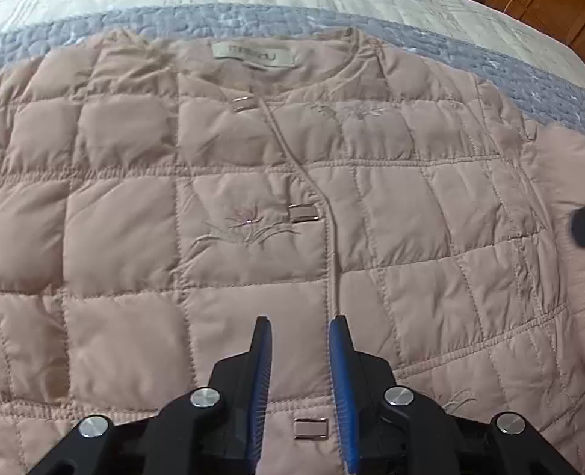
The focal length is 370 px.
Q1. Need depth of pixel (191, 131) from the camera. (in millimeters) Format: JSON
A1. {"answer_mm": 214}

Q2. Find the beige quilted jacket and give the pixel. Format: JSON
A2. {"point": [192, 243]}

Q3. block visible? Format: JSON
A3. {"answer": false}

